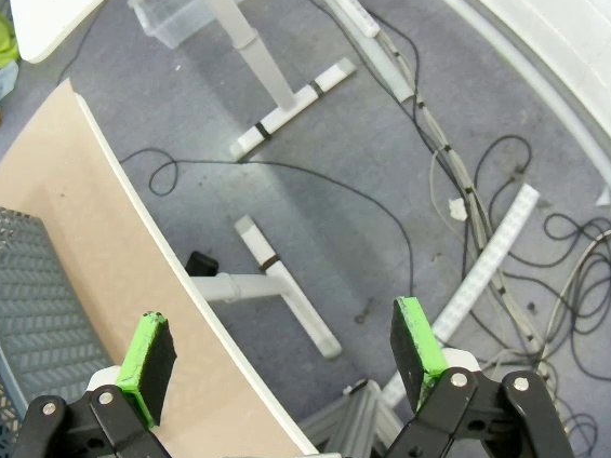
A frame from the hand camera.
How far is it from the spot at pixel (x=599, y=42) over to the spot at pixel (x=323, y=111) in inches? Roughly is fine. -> Estimated: 35 inches.
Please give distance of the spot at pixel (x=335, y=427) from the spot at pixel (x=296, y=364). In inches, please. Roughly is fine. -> Roughly 13 inches.
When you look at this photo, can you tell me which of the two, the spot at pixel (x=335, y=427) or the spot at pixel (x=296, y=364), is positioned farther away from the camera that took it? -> Looks like the spot at pixel (x=296, y=364).
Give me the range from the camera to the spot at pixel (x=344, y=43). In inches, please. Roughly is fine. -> The spot at pixel (x=344, y=43) sits about 50 inches away.
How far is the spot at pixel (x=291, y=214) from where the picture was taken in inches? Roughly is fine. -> About 48 inches.
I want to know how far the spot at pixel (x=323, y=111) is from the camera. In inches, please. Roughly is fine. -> I'd say 49 inches.
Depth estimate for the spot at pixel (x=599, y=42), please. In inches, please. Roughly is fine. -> The camera is 29 inches from the spot at pixel (x=599, y=42).
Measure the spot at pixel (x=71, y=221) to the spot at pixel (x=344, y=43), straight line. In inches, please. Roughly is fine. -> It's about 46 inches.
